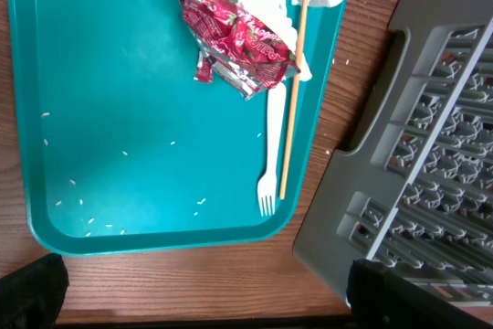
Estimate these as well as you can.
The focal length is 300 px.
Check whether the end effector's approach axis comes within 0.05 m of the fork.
no
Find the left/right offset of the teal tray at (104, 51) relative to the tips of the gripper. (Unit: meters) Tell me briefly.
Something like 0.09 m left.
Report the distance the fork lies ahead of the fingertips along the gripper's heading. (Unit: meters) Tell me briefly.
Looks like 0.25 m.
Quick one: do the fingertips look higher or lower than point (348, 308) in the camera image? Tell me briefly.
The fingertips are higher in the camera image.
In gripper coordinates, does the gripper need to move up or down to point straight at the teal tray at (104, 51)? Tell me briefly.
Move the gripper up.
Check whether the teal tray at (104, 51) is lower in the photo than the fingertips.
No.
